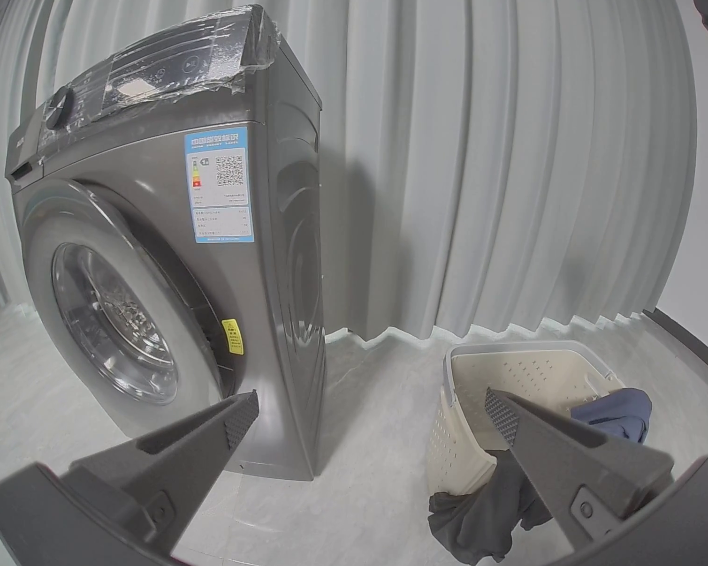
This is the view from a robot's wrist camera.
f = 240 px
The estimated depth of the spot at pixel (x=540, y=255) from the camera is 34 inches.
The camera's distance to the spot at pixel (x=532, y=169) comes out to 27 inches.
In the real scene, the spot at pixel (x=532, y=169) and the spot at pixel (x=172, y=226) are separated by 40 inches, point to point.
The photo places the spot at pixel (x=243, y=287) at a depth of 10 inches.
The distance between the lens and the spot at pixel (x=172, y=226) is 9 inches.
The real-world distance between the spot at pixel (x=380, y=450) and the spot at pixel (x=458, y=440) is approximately 13 inches.
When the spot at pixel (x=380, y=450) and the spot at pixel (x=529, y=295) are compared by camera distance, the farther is the spot at pixel (x=529, y=295).
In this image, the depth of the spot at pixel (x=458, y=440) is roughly 13 inches.
